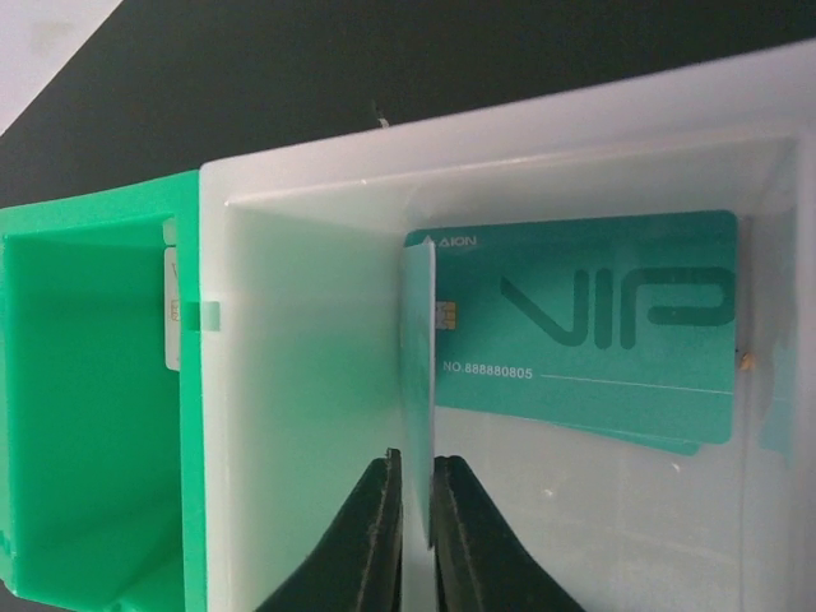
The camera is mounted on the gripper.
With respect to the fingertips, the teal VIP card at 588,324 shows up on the right side of the frame.
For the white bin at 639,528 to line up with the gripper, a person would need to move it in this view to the left.
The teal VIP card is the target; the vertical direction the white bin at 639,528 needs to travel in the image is up.
